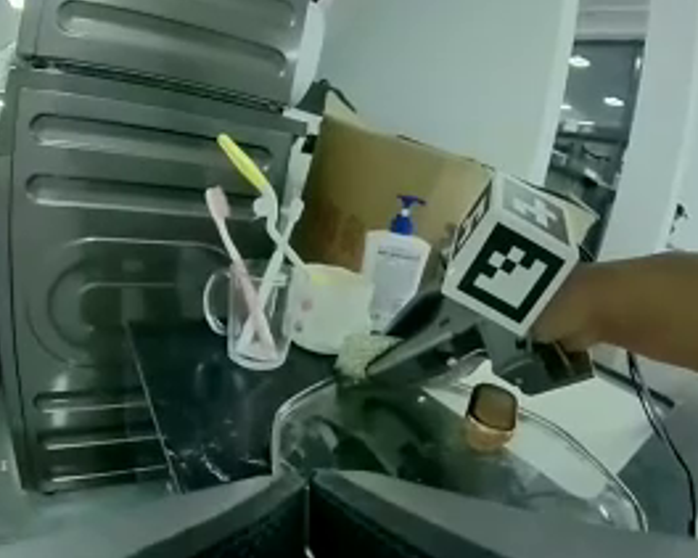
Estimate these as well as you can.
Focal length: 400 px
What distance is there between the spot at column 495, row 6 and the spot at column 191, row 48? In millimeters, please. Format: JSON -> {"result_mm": 1203}
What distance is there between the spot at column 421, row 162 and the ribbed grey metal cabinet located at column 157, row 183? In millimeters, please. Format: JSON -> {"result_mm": 491}
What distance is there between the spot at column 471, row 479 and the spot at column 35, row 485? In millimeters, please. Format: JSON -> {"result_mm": 889}
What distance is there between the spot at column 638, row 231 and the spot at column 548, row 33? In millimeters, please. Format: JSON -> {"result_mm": 1020}
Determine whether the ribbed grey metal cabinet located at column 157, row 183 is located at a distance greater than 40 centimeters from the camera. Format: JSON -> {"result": true}
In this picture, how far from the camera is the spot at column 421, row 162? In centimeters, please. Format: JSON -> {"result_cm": 76.4}
